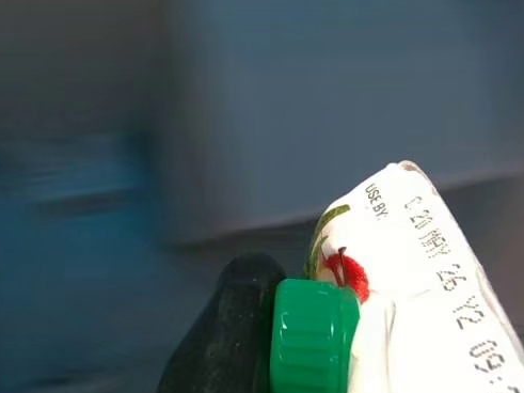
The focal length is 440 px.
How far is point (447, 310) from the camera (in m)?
0.07
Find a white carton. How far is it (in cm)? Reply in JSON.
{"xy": [431, 339], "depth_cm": 6.4}
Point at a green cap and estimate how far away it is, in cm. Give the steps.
Location: (308, 364)
Edges: (270, 363), (348, 376)
Span in pixels = √((348 - 270)² + (376 - 363)²) = 79 px
True span ≈ 1.2 cm
Distance from the camera = focal length × true span / span in pixels = 440 × 1.2 / 79 = 6.7 cm
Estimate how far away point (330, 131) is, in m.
0.19
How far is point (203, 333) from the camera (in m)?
0.07
